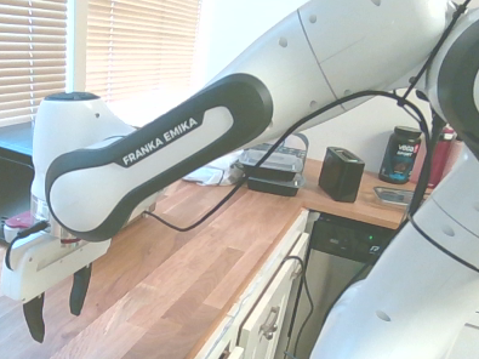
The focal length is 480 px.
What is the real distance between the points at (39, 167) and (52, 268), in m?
0.138
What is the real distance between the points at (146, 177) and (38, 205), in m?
0.206
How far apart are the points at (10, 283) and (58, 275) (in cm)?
7.7
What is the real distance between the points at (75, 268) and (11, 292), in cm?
11.3
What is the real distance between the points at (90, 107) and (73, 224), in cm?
15.6
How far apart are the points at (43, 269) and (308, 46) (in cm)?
41.3
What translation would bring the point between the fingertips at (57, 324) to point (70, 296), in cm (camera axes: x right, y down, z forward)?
1.6, -4.1, 2.3
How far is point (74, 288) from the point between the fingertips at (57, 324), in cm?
6.2
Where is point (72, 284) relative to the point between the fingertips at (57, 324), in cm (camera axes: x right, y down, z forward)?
2.0, -6.1, 1.2
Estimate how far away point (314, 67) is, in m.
0.434
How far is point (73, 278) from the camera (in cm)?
75.0
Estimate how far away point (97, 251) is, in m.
0.739
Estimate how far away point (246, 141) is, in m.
0.458
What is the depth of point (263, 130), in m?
0.453
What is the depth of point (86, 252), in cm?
71.2
